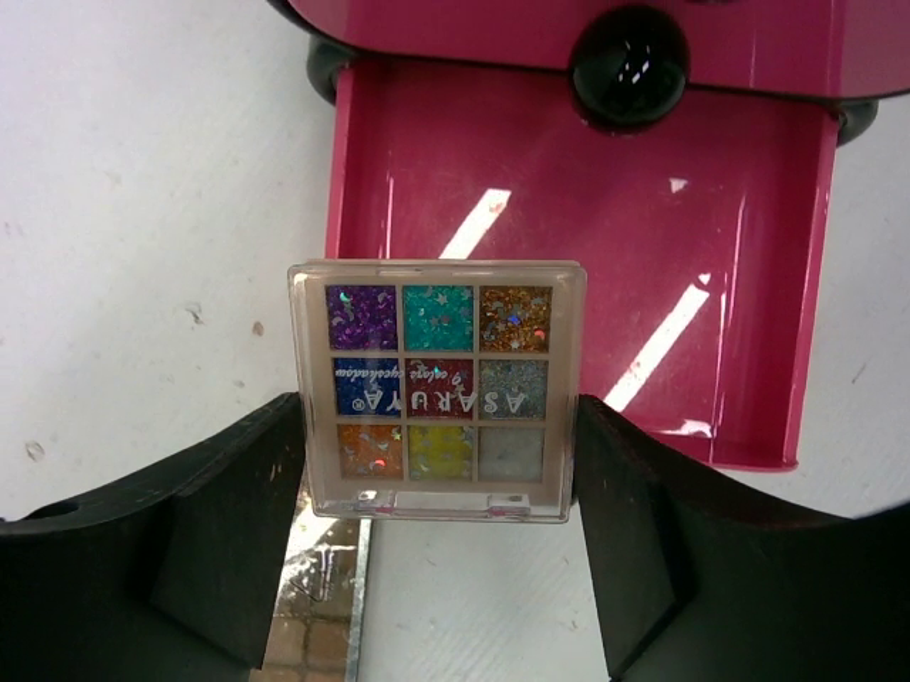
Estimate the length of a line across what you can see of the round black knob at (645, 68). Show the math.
Physical size ~ 2.8 cm
Opposite edges: (569, 68), (688, 68)
Apparent size = 688 - 569 = 119 px
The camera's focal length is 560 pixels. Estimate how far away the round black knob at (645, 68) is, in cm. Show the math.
Depth = focal length * physical size / apparent size = 560 * 2.8 / 119 = 13.2 cm
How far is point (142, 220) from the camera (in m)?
0.230
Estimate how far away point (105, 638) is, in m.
0.068
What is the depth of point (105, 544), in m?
0.066
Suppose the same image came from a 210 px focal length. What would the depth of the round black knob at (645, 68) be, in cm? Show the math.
Depth = focal length * physical size / apparent size = 210 * 2.8 / 119 = 4.9 cm
